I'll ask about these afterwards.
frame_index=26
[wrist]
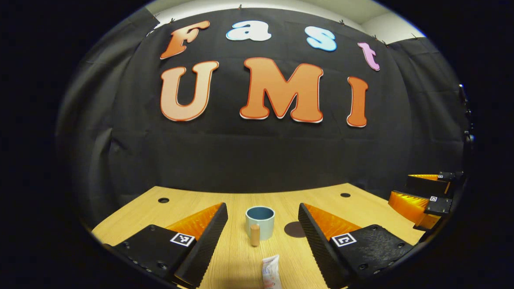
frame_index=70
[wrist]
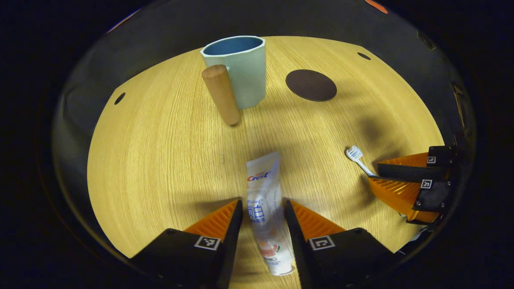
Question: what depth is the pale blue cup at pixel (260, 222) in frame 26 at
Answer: 32.8 centimetres

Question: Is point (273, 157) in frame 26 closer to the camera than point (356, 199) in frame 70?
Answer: no

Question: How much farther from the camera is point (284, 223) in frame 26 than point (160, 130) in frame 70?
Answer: 22.5 centimetres

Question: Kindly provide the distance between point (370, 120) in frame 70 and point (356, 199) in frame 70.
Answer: 16.4 centimetres

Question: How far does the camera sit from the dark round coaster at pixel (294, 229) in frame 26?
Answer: 40.2 centimetres

